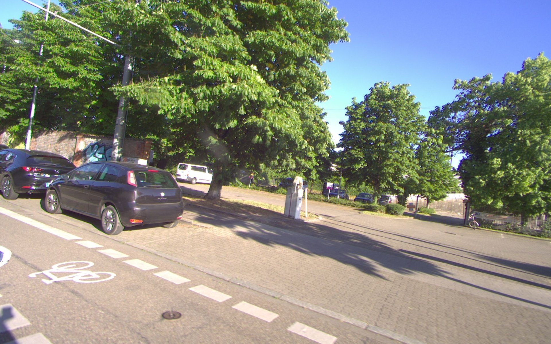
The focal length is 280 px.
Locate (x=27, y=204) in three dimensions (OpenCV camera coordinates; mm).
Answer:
(-7025, 669, 7977)

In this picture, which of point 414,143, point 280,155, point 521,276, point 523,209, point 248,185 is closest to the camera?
point 521,276

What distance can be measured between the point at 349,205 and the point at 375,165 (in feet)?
13.9

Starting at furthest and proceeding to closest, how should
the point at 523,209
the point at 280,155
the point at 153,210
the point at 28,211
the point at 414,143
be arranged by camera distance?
1. the point at 414,143
2. the point at 523,209
3. the point at 280,155
4. the point at 28,211
5. the point at 153,210

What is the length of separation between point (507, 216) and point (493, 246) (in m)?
13.0

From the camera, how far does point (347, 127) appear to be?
2555 cm

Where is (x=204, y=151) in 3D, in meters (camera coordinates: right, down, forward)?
(-3.08, -1.14, 12.03)

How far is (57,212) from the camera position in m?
7.05

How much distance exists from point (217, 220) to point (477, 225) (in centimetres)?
2160

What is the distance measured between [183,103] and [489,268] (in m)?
8.97

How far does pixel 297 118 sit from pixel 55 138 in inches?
515

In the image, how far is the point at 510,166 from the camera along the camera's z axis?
799 inches

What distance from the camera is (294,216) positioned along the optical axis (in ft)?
34.7

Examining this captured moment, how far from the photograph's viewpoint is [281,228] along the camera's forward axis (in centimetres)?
848

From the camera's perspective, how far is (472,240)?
13.6 meters

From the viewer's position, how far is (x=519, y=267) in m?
7.73

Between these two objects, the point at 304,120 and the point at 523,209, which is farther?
the point at 523,209

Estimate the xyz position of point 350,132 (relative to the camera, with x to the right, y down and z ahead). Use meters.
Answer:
(6.84, -4.22, 26.14)

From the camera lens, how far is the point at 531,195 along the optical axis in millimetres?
20179

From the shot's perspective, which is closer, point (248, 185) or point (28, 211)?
point (28, 211)

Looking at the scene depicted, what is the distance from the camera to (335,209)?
21620 mm

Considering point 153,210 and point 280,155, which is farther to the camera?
point 280,155

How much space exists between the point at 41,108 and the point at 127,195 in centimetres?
1604
